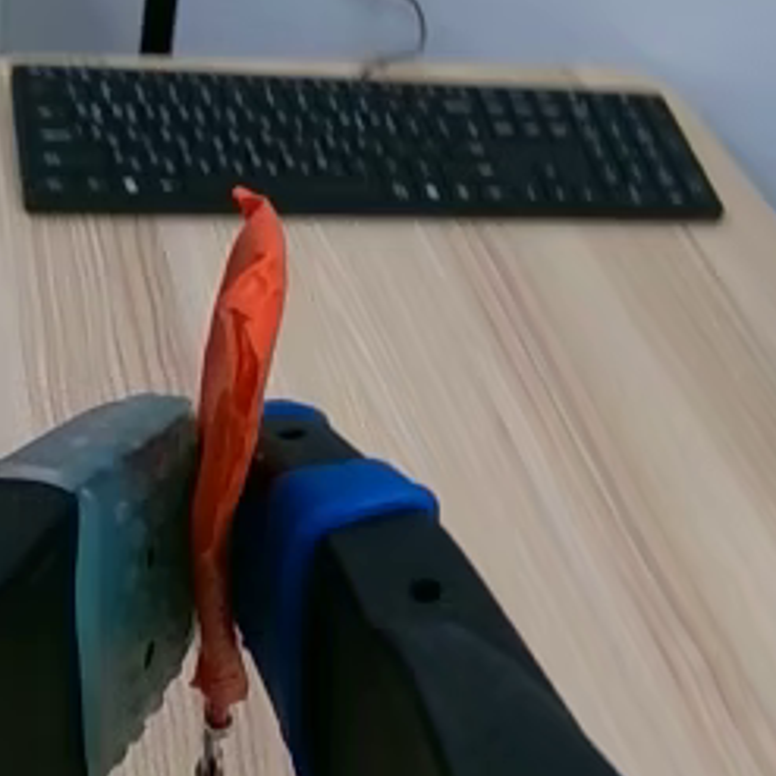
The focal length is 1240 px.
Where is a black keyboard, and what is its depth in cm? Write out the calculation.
Pixel: (362, 146)
Edges: (16, 139), (688, 146)
Size in pixels = sqrt((688 - 16)^2 + (146 - 139)^2) = 672 px
Actual size: about 40.5 cm
Depth = focal length * actual size / size in pixels = 1240 * 40.5 / 672 = 74.7 cm
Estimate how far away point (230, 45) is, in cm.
99.3
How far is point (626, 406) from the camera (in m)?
0.62
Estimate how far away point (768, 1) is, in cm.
78.0
